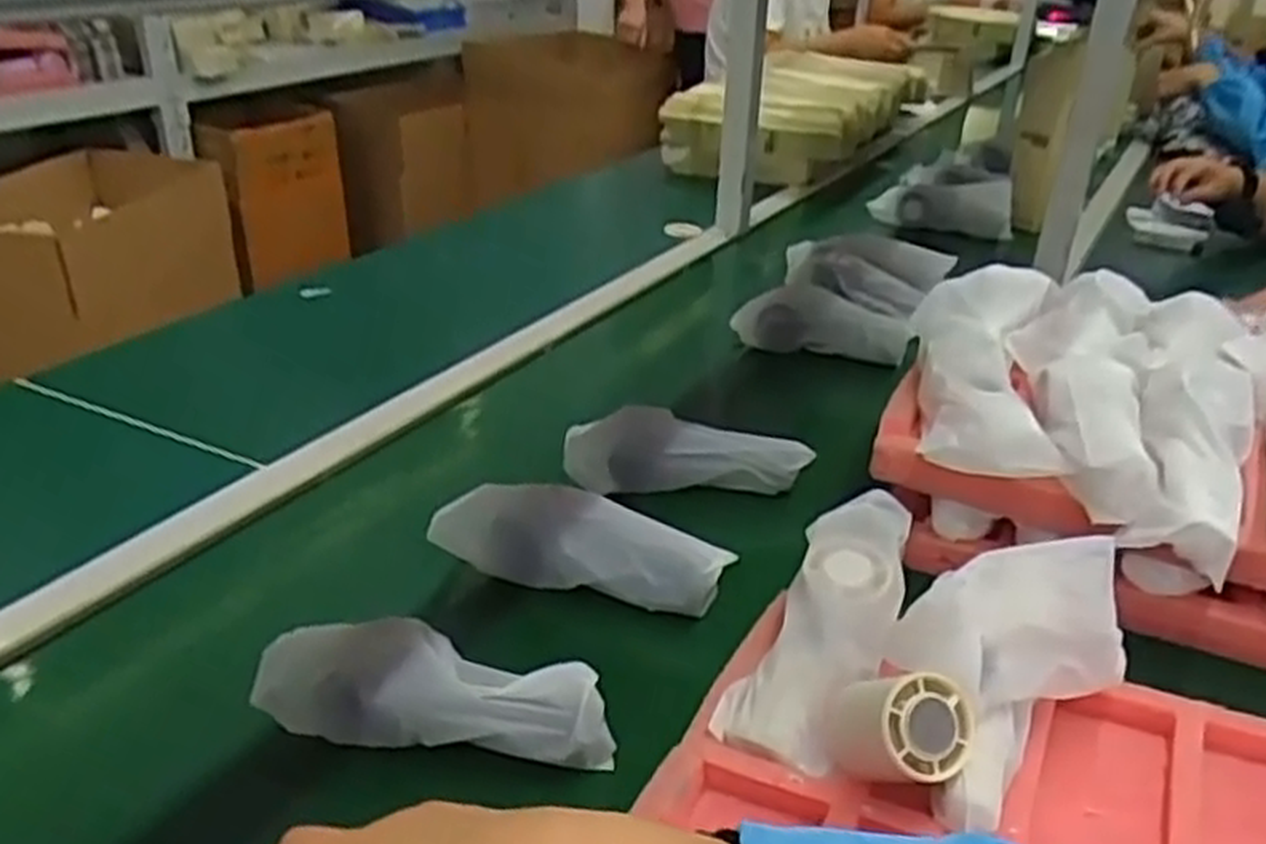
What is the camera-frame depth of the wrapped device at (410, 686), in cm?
58.8
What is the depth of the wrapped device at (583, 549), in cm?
72.4
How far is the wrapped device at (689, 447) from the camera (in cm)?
84.9
